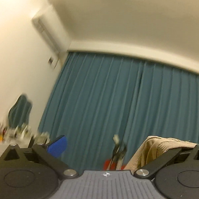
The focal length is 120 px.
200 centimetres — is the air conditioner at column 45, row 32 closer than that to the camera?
Yep.
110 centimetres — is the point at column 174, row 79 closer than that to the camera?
Nope.
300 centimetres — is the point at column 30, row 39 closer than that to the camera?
Yep.
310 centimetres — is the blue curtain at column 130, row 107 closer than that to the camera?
Yep.
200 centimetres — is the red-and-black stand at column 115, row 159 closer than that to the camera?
Yep.
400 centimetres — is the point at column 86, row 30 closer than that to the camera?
Yep.
